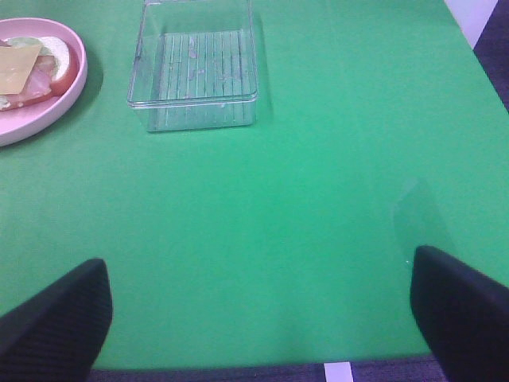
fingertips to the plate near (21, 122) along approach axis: 33.4 cm
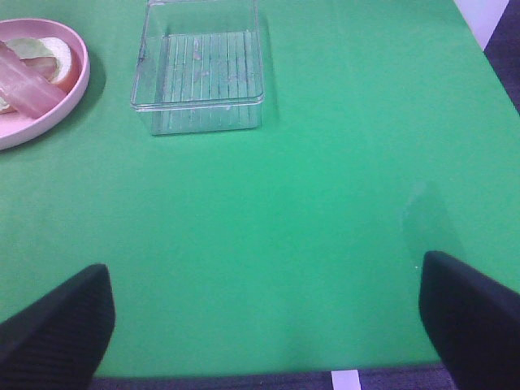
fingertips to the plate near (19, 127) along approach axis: 33.1 cm
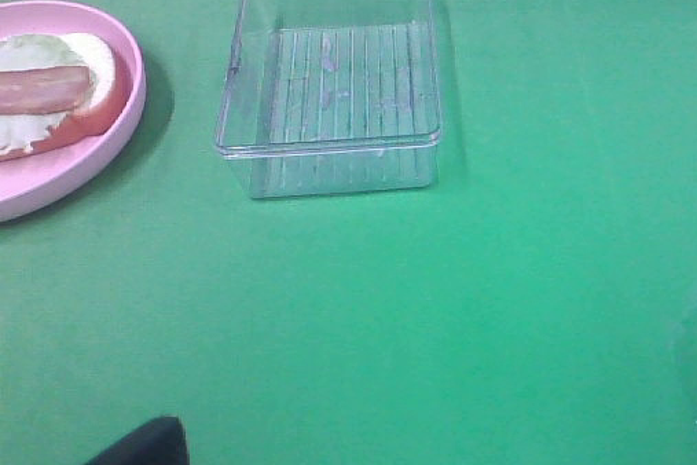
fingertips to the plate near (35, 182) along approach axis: 33.3 cm
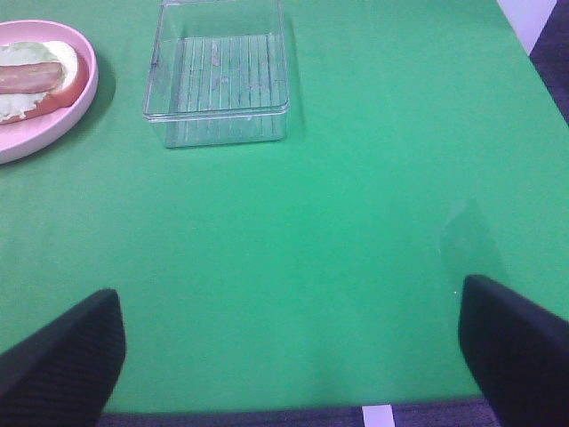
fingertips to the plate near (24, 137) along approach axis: 33.4 cm
